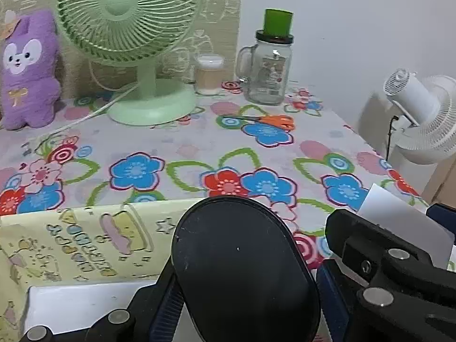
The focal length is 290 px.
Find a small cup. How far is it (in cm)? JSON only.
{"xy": [210, 74], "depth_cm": 54.2}
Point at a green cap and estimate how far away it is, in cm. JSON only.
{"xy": [278, 22], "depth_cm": 45.9}
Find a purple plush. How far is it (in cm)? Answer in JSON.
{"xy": [28, 70], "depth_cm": 36.7}
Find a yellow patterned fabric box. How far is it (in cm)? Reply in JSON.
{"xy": [68, 244], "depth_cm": 18.8}
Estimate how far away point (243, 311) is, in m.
0.10
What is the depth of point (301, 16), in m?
0.59
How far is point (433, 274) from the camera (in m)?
0.06
